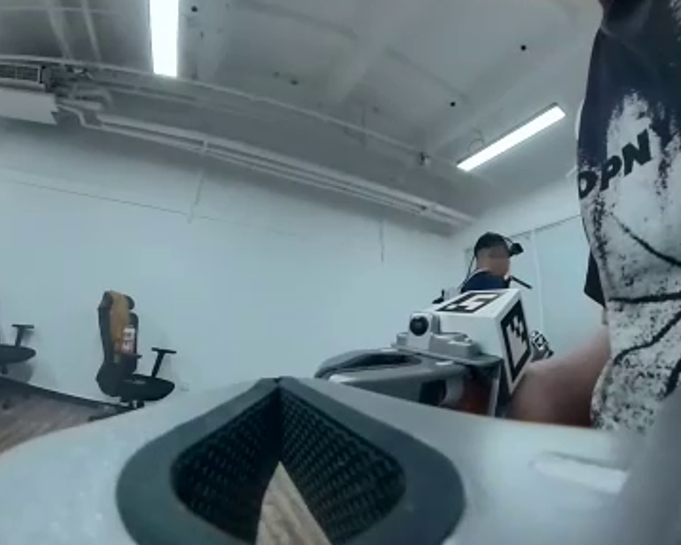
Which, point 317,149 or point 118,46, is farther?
point 317,149

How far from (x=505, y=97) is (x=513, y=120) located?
0.492 metres

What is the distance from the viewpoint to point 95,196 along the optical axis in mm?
2271

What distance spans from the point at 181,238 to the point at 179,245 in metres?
0.088

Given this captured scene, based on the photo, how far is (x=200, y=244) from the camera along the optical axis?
9.221ft

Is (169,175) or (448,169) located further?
(448,169)

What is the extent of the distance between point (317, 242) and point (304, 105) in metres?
1.776

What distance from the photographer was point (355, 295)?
366.5cm

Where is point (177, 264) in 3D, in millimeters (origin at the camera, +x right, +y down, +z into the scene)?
(-1692, -53, 2661)

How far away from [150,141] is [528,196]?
4.831m

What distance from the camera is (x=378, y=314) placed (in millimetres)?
3785

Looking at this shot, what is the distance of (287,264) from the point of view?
327.6 cm

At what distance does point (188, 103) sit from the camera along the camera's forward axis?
248.3cm

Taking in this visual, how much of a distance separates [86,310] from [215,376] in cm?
150.4

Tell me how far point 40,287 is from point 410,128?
4898 millimetres

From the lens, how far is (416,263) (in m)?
4.255

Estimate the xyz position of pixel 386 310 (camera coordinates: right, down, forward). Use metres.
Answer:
(0.603, 0.500, 3.853)

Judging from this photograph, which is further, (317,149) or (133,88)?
(317,149)

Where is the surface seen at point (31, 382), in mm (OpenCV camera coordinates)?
(-2922, 1233, 1727)

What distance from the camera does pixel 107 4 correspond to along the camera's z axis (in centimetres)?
134.2

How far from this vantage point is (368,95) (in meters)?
3.167
